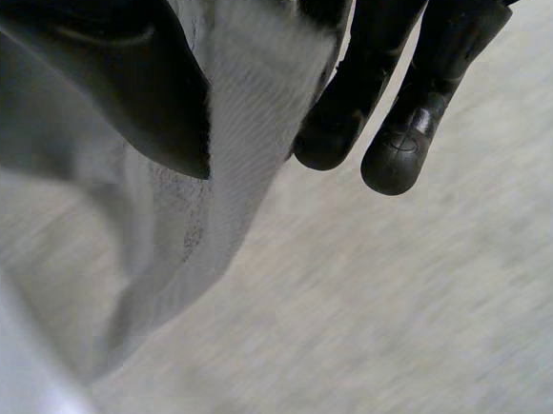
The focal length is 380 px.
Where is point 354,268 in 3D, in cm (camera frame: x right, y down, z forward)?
(11.1, 8.8, 54.2)

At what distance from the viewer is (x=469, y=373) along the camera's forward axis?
51.7 cm

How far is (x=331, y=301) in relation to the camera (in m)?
0.54

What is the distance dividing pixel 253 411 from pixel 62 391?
10.35 inches

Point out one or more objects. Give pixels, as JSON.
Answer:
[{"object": "towel", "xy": [248, 132]}]

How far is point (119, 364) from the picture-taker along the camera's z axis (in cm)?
55.7

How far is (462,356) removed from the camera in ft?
1.71

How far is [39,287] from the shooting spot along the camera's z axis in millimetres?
578

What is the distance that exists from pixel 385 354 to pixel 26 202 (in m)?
0.60

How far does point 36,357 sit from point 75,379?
6.5 centimetres

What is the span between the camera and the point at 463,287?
1.731 ft

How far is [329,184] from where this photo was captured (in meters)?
0.56

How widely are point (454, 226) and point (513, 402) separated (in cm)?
24.4

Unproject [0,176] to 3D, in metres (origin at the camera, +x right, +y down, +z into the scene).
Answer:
(-0.450, -0.050, 0.600)

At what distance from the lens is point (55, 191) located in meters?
0.59
